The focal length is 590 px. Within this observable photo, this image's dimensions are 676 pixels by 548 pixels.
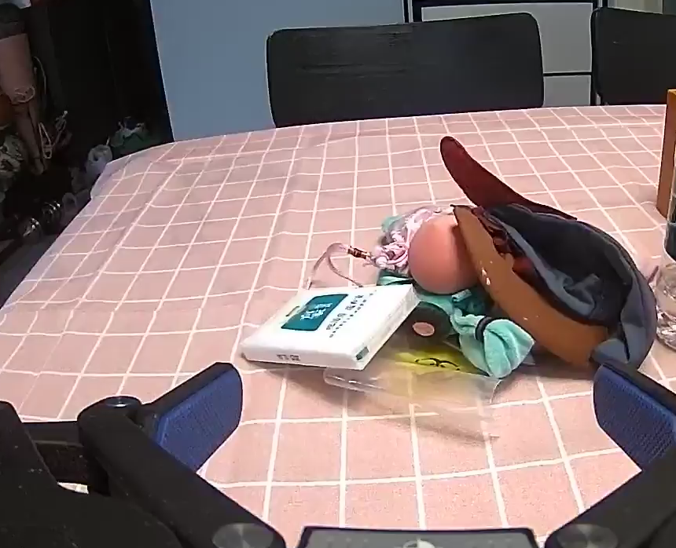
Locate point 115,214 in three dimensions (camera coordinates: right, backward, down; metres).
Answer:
(-0.258, -0.645, -0.064)

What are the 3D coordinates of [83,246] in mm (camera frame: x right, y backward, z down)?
(-272, -586, -25)

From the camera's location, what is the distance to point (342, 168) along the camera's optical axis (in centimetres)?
67.2

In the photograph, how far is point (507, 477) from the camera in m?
0.283

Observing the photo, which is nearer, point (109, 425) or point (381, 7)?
point (109, 425)

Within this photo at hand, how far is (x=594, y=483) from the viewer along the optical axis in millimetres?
268

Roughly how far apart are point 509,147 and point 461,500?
49.7 centimetres

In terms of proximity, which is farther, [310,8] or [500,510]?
[310,8]

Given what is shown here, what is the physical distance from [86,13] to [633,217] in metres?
3.333

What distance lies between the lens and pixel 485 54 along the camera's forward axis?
820 millimetres

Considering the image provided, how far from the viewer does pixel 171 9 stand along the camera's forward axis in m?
1.956

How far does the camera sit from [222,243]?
1.808 ft

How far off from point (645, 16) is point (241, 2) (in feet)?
4.962

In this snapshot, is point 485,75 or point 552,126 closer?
point 552,126

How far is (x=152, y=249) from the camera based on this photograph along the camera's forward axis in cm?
55.8

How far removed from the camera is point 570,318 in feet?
1.143

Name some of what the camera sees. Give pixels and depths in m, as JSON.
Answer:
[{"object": "table", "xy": [226, 208], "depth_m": 0.616}, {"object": "white packet", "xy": [328, 330], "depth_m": 0.353}]

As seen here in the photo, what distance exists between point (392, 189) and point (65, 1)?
2995mm
